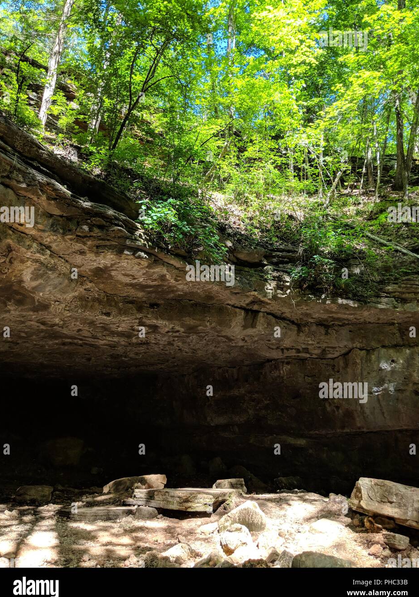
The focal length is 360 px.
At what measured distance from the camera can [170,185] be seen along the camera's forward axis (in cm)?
717

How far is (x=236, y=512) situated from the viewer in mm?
5136

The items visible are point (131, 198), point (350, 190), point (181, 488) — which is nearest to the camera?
point (131, 198)

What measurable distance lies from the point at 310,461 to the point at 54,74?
1227 centimetres

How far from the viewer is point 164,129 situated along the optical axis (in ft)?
26.3

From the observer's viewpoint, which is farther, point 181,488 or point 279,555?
point 181,488

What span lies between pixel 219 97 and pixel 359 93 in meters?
3.39

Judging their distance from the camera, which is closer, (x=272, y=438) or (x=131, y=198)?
(x=131, y=198)

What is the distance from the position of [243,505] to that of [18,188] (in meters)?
5.40

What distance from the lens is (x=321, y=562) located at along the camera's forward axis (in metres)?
3.66

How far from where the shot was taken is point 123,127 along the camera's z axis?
6.98m

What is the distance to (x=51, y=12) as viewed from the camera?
1226 centimetres

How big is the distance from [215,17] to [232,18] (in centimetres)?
349

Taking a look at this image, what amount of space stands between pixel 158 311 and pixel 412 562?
544 cm

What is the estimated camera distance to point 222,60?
9.07 m

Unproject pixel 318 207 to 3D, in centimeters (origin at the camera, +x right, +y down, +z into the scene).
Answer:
(306, -256, 1007)

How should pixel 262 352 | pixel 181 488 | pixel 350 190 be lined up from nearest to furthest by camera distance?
pixel 181 488, pixel 262 352, pixel 350 190

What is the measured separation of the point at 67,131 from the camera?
29.8 feet

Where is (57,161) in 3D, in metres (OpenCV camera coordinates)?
(-2.26, -2.04, 5.32)

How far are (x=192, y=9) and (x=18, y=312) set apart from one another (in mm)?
6526

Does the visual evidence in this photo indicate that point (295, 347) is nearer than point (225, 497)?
No

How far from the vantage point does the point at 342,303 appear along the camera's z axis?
7424mm

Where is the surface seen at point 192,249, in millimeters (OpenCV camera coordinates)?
(-310, -895, 6476)
